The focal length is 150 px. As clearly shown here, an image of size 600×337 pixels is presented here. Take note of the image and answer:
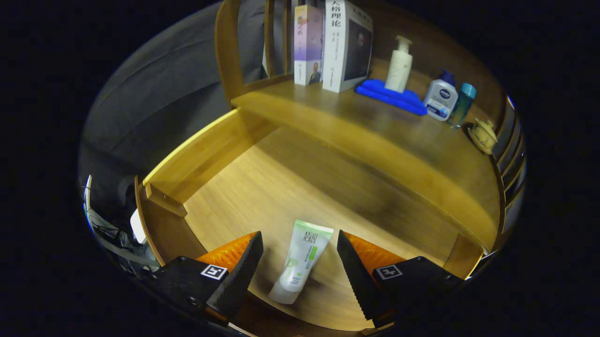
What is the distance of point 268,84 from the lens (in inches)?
9.68

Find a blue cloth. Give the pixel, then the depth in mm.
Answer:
[391, 97], 199 mm

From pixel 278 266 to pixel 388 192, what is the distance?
21.5 centimetres

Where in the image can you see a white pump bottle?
[399,65]

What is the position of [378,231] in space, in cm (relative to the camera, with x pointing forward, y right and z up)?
(19.3, 11.0, -9.7)

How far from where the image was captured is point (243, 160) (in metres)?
0.274

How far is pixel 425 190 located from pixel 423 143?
8.5cm

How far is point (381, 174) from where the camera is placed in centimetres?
12.2

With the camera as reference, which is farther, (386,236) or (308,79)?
(308,79)

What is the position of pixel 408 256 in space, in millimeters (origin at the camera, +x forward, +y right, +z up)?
(161, 161, -144)

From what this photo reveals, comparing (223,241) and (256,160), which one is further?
(256,160)

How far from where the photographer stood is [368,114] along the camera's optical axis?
179 millimetres

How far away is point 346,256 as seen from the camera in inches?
4.38

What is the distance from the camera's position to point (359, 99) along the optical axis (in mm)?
210

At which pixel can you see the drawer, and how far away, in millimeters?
(225, 154), 249 millimeters

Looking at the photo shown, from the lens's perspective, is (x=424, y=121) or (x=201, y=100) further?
(x=201, y=100)

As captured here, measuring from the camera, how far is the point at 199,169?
0.706ft

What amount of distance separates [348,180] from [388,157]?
12.1 centimetres

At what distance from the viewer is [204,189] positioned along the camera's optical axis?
0.236 meters

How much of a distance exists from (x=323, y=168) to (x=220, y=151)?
0.602ft
